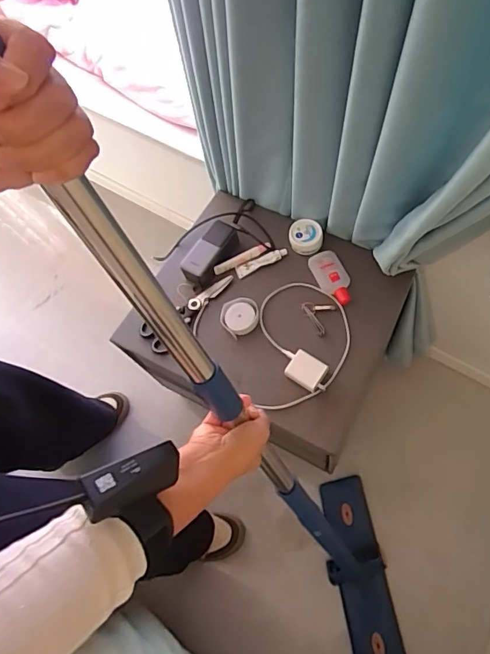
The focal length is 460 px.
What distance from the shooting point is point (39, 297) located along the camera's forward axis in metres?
1.488

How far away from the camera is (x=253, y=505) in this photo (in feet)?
6.843

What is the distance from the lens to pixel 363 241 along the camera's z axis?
2.964ft

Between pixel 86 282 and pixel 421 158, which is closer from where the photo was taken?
pixel 421 158

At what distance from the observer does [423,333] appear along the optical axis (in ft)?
3.503

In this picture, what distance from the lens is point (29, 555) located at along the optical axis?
1.163 feet

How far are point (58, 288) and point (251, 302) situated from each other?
0.814 metres

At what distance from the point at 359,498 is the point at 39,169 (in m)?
1.099

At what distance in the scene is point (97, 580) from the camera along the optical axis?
0.359m

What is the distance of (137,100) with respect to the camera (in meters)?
1.128

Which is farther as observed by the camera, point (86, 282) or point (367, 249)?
point (86, 282)

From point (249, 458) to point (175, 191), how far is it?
97.2cm

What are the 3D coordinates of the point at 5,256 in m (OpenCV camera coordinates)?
(-0.686, -0.221, 1.473)

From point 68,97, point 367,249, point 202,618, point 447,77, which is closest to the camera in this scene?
point 68,97

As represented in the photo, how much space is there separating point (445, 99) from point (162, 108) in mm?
776

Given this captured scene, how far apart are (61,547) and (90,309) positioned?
1213 millimetres

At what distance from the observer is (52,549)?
358mm

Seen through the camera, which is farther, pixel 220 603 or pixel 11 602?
pixel 220 603

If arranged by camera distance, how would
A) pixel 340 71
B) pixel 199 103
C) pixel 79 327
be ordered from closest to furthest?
pixel 340 71, pixel 199 103, pixel 79 327

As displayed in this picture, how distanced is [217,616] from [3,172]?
4.249ft

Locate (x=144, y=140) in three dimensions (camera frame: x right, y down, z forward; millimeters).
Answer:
(-237, -455, 1122)

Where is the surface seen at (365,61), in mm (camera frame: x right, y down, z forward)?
(154, -340, 538)

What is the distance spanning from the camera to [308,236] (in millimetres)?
912
